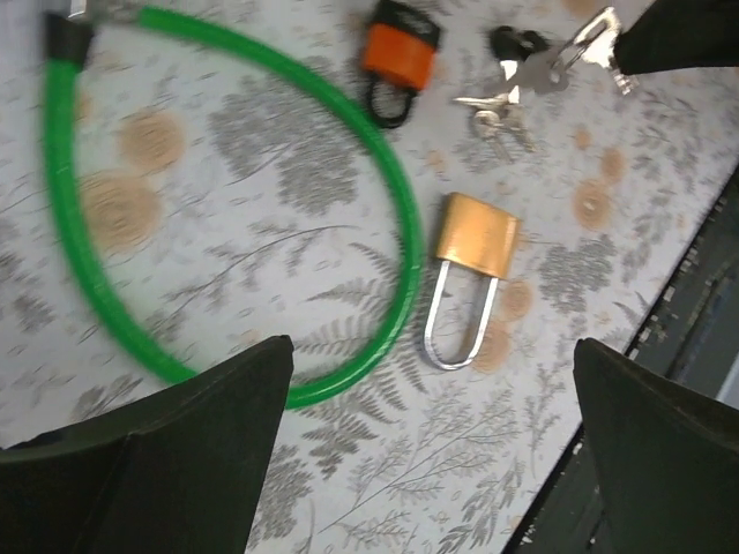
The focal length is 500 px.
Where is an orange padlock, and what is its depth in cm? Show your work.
Pixel: (405, 34)
Endpoints: (362, 56), (429, 74)
Span in the image = √((429 - 362)² + (74 - 56)²) = 69 px
Physical span ≈ 4.2 cm
Depth = focal length × physical span / span in the image = 500 × 4.2 / 69 = 30.4 cm
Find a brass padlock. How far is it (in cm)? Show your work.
Pixel: (476, 245)
Endpoints: (448, 369), (485, 203)
Span in the image = √((485 - 448)² + (369 - 203)²) = 170 px
Physical span ≈ 11.5 cm
Depth = focal length × physical span / span in the image = 500 × 11.5 / 170 = 33.8 cm
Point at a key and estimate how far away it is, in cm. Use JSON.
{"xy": [486, 118], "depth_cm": 35.1}
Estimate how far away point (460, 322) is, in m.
0.34
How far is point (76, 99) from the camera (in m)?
0.24
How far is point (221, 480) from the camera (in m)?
0.10
